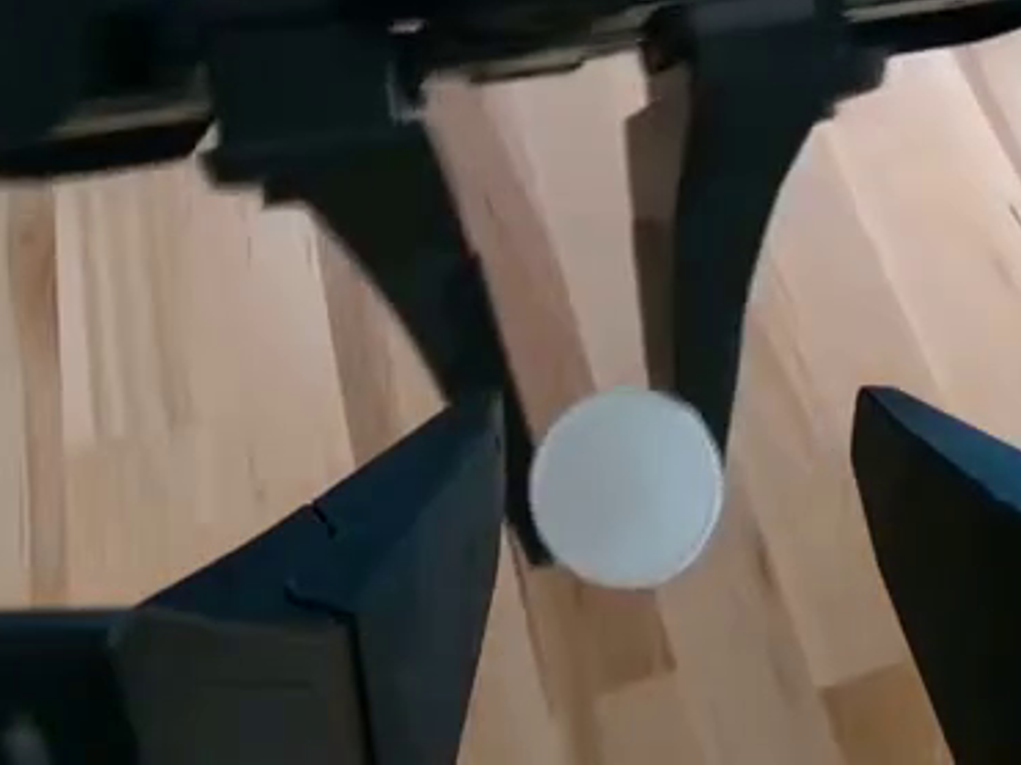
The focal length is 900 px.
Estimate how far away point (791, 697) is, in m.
0.29
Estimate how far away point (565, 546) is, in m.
0.11
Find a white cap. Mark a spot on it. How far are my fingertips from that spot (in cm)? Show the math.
Where the fingertips would meet: at (696, 421), depth: about 10.9 cm
White cap: at (626, 471), depth: about 11.4 cm
Ahead = object depth - fingertip depth = 11.4 - 10.9 = 0.5 cm
Right of the fingertips: about -0.8 cm
Down from the fingertips: about 0.7 cm
Straight-line distance = sqrt(ahead^2 + right^2 + down^2) = sqrt(0.5^2 + (-0.8)^2 + 0.7^2) = 1.2 cm
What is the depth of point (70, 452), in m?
0.28
